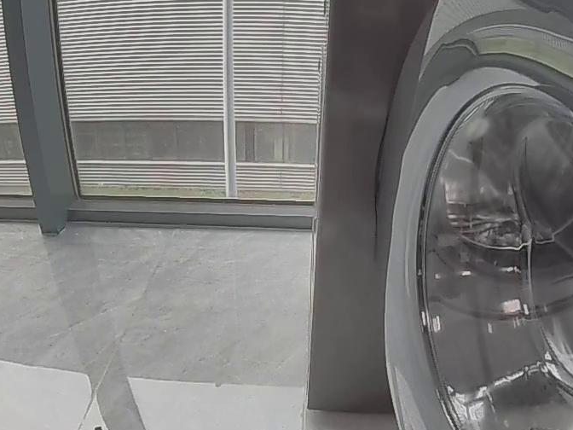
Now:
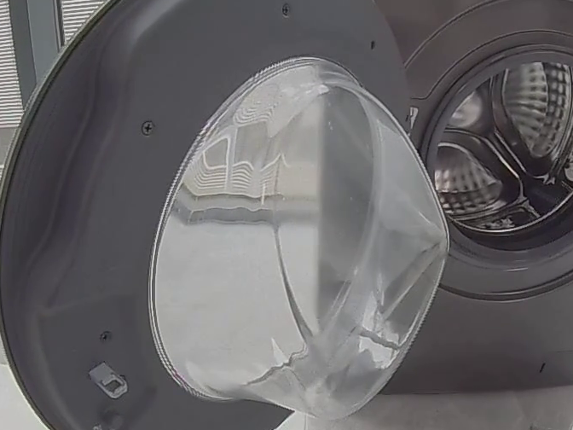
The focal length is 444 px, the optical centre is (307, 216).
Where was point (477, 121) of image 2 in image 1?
[488, 133]
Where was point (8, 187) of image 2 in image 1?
moved
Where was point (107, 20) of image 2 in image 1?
moved
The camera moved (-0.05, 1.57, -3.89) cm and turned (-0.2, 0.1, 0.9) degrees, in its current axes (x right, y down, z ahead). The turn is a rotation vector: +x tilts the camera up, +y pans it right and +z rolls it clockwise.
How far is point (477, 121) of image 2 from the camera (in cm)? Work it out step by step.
Match in image 1: (488, 133)
Lens distortion: too large to triangulate
Depth by eye ≈ 82.1 cm
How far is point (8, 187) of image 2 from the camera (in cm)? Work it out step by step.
Match in image 1: it moved, so can't triangulate
Depth by eye ≈ 20.4 cm
